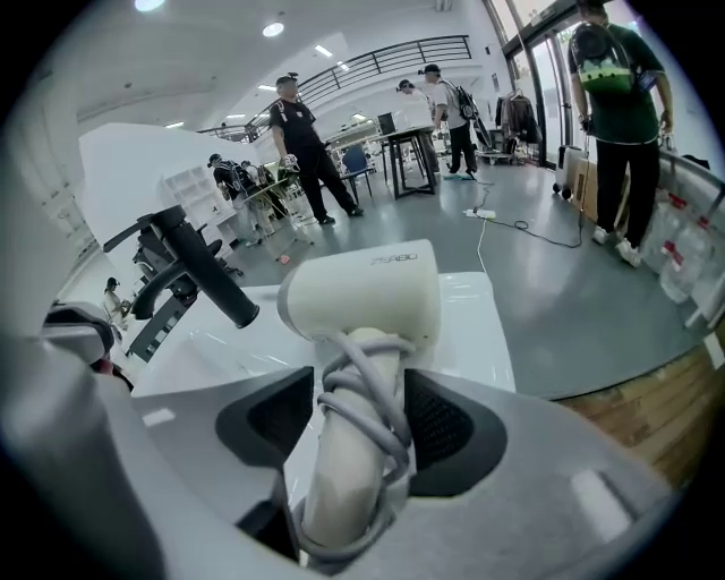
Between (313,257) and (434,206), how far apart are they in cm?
122.6

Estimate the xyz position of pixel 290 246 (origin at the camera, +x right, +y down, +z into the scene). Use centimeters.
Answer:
(-77.6, -44.7, 183.4)

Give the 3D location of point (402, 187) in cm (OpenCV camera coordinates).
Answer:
(59.0, -133.6, 209.9)

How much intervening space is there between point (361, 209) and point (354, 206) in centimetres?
11.7

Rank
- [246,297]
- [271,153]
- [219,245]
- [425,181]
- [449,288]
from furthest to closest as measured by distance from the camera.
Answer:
[271,153] → [425,181] → [219,245] → [246,297] → [449,288]

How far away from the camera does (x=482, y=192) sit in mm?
1488

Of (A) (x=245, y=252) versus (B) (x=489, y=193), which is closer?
(B) (x=489, y=193)

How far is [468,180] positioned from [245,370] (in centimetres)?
279.3

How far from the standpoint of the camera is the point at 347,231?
1614mm

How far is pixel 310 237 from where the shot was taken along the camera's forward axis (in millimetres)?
1821

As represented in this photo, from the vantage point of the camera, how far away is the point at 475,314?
0.422 ft

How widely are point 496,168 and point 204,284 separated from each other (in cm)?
385.5

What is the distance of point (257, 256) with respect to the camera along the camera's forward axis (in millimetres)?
1997

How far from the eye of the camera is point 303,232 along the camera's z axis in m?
2.04

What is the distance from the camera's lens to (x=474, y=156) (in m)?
1.74

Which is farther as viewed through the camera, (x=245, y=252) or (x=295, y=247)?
(x=245, y=252)

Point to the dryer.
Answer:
[366,291]

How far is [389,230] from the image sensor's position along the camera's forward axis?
136.2 centimetres
